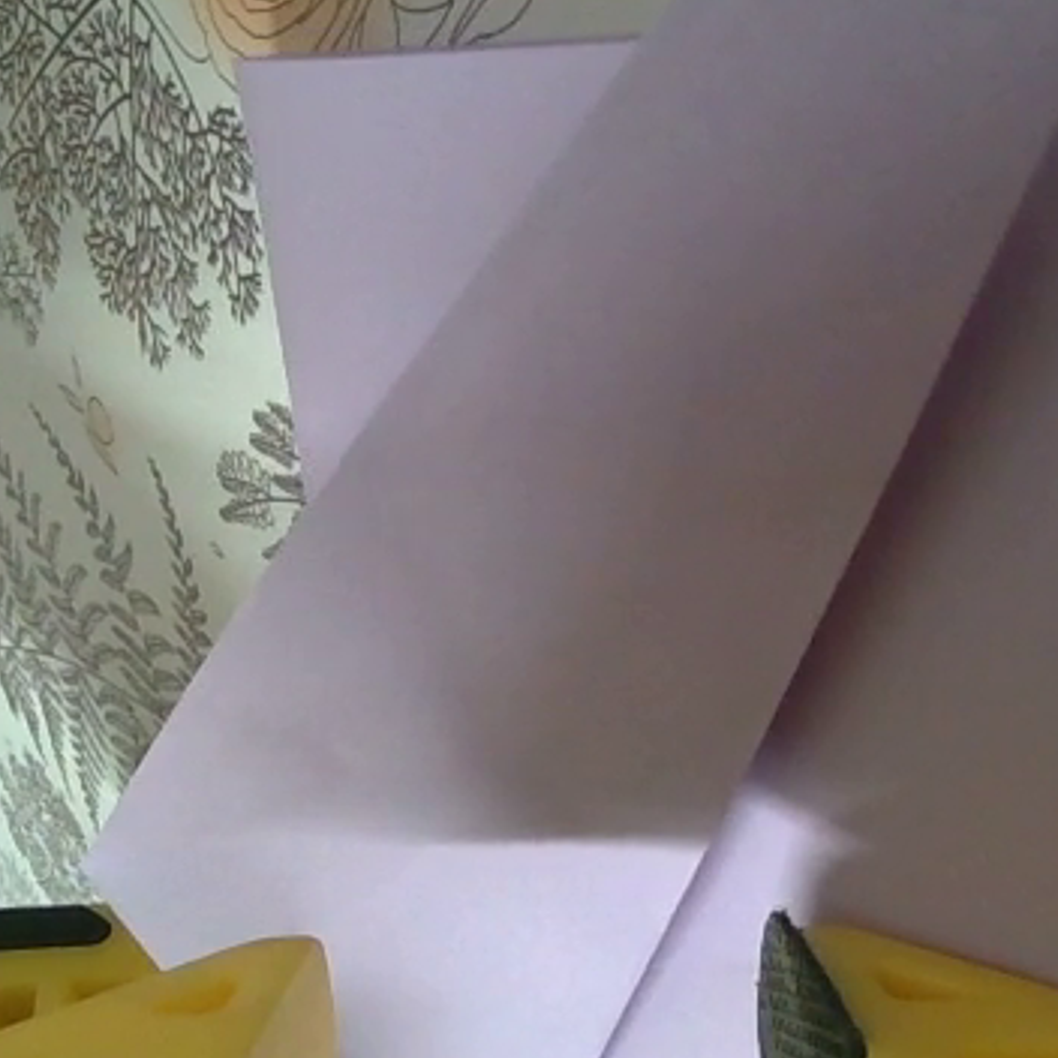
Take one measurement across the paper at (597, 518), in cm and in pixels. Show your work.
True size ≈ 3.7 cm
Edges: (384, 403), (810, 633)
Size in pixels = sqrt((810 - 384)^2 + (633 - 403)^2) = 484 px
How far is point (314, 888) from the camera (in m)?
0.115
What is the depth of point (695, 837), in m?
0.096
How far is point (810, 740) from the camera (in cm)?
8.8
